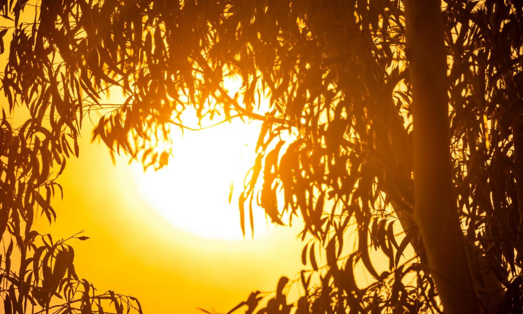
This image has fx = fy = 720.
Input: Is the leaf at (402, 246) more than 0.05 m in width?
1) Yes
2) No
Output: 2
